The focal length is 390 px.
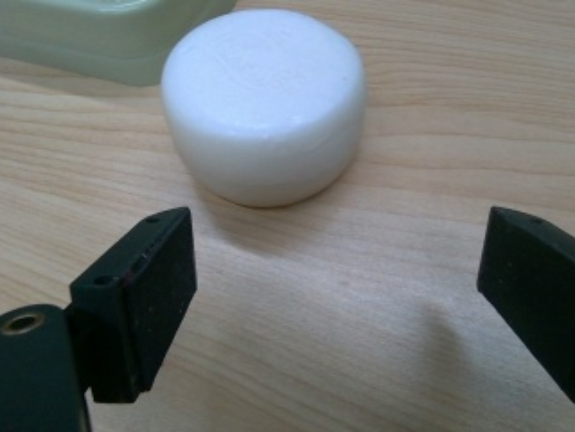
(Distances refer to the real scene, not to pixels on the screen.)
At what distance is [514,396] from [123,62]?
0.181m

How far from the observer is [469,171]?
140 mm

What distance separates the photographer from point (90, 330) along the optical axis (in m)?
0.062

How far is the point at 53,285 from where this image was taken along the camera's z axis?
0.126 m

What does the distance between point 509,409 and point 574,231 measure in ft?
0.211

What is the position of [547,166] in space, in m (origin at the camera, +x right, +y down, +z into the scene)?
(0.096, -0.018, 0.140)

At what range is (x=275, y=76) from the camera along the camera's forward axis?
0.379 ft

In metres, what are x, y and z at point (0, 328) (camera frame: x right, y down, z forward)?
(-0.041, 0.016, 0.058)

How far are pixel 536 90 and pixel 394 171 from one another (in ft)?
0.255

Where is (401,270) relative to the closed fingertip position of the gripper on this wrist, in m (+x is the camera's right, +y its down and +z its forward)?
(0.022, 0.011, 0.010)

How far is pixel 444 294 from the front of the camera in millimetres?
117

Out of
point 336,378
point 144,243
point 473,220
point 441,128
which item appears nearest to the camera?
point 144,243

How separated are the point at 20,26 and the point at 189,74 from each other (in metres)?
0.101

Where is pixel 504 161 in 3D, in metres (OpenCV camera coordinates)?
(0.081, -0.020, 0.142)

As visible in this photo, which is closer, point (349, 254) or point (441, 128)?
point (349, 254)

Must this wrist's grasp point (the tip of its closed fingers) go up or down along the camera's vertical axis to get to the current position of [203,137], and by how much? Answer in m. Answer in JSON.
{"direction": "up", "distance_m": 0.028}

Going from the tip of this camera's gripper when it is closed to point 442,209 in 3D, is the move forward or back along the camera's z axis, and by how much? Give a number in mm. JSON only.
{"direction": "forward", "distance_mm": 21}

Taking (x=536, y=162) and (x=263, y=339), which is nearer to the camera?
(x=263, y=339)

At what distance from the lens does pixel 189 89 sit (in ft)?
0.377

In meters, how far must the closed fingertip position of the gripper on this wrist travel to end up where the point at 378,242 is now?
0.022

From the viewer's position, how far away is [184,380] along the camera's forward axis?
0.358 feet

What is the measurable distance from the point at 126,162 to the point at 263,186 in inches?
2.46

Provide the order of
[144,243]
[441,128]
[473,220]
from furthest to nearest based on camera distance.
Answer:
1. [441,128]
2. [473,220]
3. [144,243]

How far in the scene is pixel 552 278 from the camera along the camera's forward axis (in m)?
0.068

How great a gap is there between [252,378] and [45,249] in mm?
82

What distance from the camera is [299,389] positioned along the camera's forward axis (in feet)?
0.349
